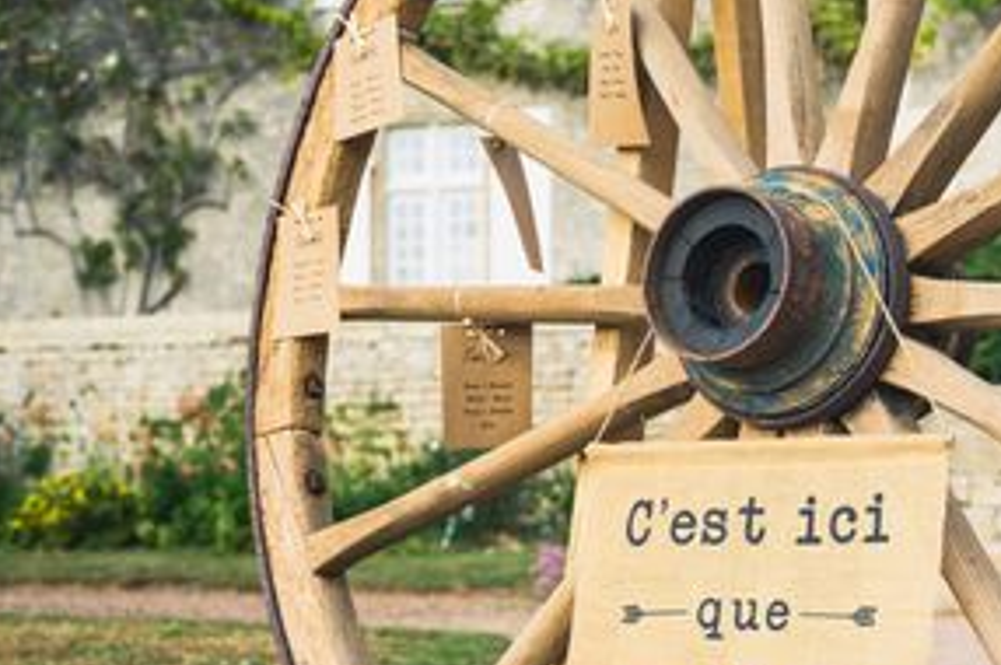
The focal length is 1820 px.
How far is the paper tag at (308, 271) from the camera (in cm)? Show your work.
Edges: (300, 204), (300, 338)
Actual size ≈ 22.8 cm
Apparent size = 338 − 204 = 134 px
Depth = focal length × actual size ÷ apparent size = 1820 × 22.8 ÷ 134 = 309.7 cm
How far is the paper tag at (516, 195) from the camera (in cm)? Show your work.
Edges: (493, 134), (542, 271)
Actual size ≈ 27.0 cm
Apparent size = √((542 − 493)² + (271 − 134)²) = 145 px
Depth = focal length × actual size ÷ apparent size = 1820 × 27.0 ÷ 145 = 338.9 cm
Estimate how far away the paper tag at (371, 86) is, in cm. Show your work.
Edges: (364, 25), (369, 134)
Actual size ≈ 18.5 cm
Apparent size = √((369 − 364)² + (134 − 25)²) = 109 px
Depth = focal length × actual size ÷ apparent size = 1820 × 18.5 ÷ 109 = 308.9 cm
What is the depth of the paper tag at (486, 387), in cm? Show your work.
Edges: (484, 324), (484, 451)
Actual size ≈ 22.1 cm
Apparent size = 451 − 324 = 127 px
Depth = focal length × actual size ÷ apparent size = 1820 × 22.1 ÷ 127 = 316.7 cm
